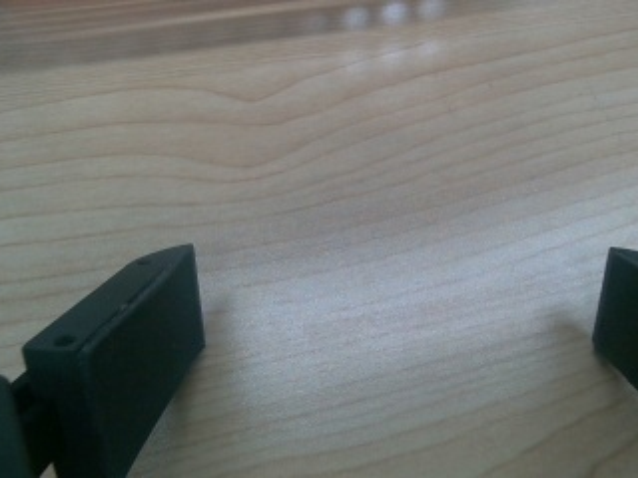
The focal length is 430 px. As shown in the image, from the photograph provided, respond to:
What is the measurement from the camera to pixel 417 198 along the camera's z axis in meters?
0.115

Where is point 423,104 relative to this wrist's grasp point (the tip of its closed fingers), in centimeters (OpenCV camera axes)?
(1.2, -4.9, 1.7)

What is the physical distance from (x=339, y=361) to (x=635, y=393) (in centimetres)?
6.5

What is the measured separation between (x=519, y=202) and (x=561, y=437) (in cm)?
5.8

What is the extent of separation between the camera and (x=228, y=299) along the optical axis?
10.7cm

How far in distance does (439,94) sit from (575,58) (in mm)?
49

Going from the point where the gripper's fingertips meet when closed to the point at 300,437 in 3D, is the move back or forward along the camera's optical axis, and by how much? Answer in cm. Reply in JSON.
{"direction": "back", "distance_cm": 2.1}

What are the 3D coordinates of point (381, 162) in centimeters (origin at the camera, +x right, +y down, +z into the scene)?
(1.8, -2.2, 12.1)

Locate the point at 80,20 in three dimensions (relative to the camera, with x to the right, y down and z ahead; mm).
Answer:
(-83, -76, 159)

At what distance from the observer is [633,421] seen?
8.6cm

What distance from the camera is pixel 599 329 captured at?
91 mm

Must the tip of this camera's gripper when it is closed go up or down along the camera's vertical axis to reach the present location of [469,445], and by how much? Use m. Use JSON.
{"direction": "down", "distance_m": 0.035}

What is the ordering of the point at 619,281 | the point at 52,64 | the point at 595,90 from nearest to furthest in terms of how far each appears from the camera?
the point at 619,281 < the point at 595,90 < the point at 52,64

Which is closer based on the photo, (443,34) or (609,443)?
(609,443)

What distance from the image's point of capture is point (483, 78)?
0.435 ft

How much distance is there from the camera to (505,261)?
104 mm

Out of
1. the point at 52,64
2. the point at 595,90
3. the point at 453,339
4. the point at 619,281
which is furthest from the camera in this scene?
the point at 52,64

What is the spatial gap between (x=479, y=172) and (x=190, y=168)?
0.266 ft

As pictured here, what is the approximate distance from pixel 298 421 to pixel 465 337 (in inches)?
1.64

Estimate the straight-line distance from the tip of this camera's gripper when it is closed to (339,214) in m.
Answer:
0.020

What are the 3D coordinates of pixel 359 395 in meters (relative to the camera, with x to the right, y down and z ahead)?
(0.009, 0.034, 0.094)

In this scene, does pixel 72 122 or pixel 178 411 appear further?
pixel 72 122

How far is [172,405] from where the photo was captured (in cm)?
9.6

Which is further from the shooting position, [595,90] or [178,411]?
[595,90]

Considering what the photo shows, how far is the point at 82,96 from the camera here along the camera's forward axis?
0.464 ft

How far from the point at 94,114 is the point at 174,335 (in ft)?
0.299

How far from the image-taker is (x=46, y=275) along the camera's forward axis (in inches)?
4.48
